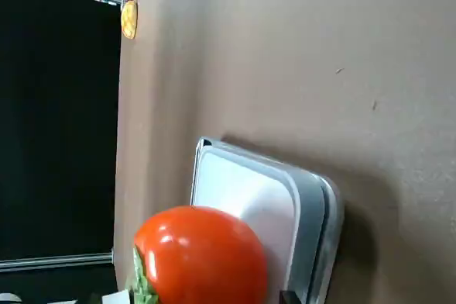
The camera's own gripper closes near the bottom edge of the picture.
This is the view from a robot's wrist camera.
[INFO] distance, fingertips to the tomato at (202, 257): 28 millimetres
